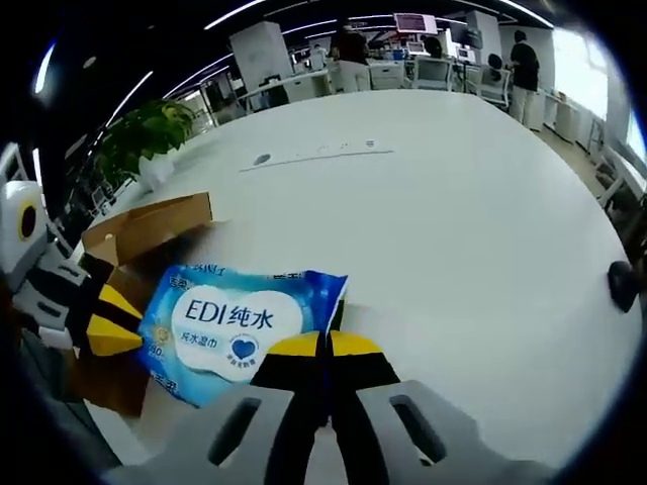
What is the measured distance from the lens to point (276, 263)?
209 mm

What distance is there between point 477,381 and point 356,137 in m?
0.40

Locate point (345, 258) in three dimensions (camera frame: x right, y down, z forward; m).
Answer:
(0.019, 0.018, 0.195)

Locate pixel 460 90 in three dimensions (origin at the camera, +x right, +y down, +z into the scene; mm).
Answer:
(1869, -2043, 1947)

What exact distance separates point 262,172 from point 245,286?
0.26 meters

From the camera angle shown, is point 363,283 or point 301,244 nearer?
point 363,283

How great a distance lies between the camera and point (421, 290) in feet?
0.51

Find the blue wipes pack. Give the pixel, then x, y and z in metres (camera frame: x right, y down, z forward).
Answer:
[235, 325], at (-0.062, 0.061, 0.130)

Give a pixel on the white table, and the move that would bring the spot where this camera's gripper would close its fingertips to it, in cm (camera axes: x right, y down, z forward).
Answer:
[455,212], offset (13.1, -8.4, 7.2)

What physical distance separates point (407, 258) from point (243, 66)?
5.95 meters

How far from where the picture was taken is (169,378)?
0.10 metres

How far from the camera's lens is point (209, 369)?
108 mm

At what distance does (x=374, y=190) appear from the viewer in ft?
0.82

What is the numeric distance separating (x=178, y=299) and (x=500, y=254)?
300mm

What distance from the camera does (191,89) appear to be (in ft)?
12.97

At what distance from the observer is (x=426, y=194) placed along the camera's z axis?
0.23 m

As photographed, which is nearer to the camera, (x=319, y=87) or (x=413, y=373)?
(x=413, y=373)

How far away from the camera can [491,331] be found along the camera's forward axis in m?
0.12
